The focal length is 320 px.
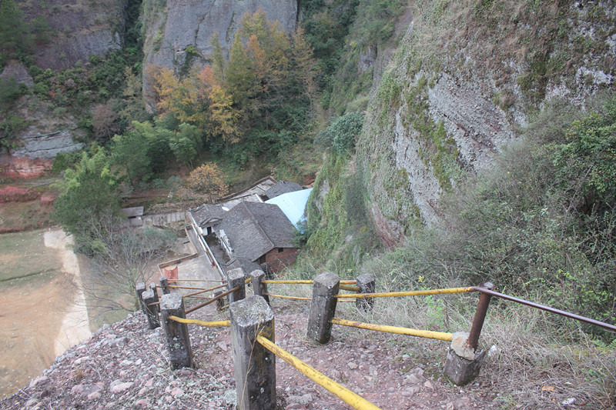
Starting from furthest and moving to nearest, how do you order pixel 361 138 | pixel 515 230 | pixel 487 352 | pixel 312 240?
pixel 312 240 > pixel 361 138 > pixel 515 230 > pixel 487 352

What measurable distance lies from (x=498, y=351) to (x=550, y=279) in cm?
197

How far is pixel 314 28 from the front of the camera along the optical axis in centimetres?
2944

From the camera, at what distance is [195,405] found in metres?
3.08

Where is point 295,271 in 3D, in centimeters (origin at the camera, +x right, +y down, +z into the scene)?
(-45, 238, 1149)

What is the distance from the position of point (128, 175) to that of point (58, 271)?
8.07 metres

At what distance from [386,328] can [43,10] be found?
140ft

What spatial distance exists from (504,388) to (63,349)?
1733 cm

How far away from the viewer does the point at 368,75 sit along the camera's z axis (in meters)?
23.2

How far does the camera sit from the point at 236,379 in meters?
2.50

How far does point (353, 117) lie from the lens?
14906 millimetres

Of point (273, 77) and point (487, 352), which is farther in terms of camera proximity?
point (273, 77)

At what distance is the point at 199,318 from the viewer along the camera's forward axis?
6176 mm

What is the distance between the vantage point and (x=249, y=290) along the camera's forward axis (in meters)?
7.12

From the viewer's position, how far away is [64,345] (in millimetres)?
14094

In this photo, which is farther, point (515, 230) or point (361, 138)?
point (361, 138)

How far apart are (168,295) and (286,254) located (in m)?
12.5

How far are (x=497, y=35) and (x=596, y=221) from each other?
4342mm

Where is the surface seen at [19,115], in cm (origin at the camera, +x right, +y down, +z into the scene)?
(-2454, -767, 2750)

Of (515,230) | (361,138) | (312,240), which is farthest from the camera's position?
(312,240)

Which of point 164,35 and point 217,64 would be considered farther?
point 164,35

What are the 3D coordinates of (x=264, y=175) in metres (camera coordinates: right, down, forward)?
(-3.48, -2.34, 25.86)

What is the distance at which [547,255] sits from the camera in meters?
3.92
